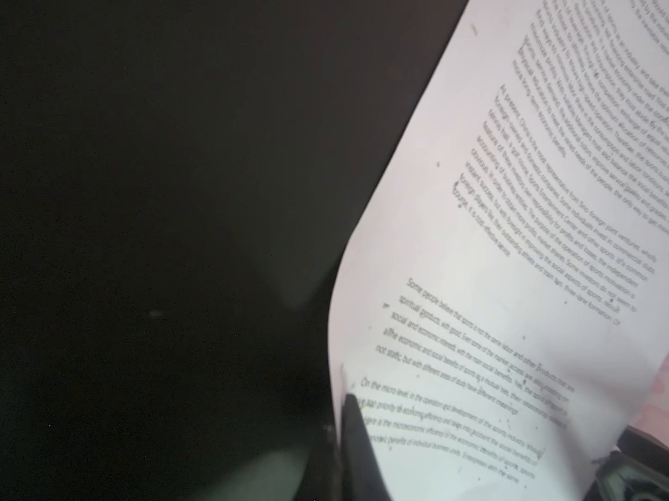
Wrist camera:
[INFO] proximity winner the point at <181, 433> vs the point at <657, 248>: The point at <181, 433>
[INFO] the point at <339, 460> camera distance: 7 centimeters
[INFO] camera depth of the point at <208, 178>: 6 centimeters
